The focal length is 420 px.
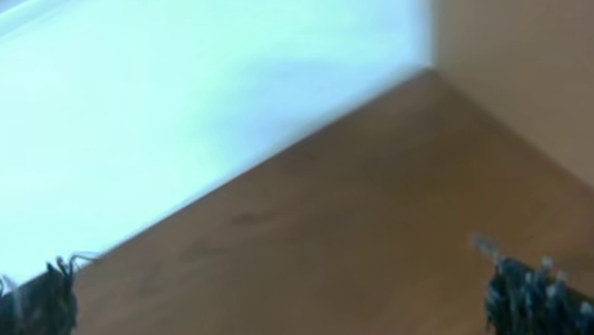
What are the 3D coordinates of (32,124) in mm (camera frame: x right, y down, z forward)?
(-300, -49, 451)

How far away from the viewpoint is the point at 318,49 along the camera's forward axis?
22.55 inches

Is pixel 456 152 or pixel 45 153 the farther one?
pixel 456 152

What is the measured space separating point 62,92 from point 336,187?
1.219 ft

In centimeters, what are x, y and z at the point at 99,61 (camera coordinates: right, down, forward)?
(-21.7, -11.7, 43.9)

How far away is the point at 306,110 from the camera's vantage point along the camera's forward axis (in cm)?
64.4

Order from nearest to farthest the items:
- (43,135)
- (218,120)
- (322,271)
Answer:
1. (43,135)
2. (322,271)
3. (218,120)

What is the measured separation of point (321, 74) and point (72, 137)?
1.128 feet

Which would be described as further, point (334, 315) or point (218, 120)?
point (218, 120)

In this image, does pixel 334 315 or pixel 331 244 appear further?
pixel 331 244

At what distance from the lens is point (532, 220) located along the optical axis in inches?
20.44

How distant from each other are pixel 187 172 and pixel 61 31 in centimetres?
27.0

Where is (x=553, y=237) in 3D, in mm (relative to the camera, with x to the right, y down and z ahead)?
(295, 80, 504)

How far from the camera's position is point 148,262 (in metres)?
0.599

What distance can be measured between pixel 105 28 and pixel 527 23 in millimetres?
462

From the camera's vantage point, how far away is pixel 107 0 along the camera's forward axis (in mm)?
401

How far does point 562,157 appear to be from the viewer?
548mm

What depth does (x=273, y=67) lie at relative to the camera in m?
0.557

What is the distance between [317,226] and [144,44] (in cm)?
31.8

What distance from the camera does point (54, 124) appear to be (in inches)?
18.23

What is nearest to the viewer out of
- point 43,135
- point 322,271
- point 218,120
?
point 43,135

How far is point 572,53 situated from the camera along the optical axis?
1.457 ft

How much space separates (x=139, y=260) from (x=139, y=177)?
0.126m
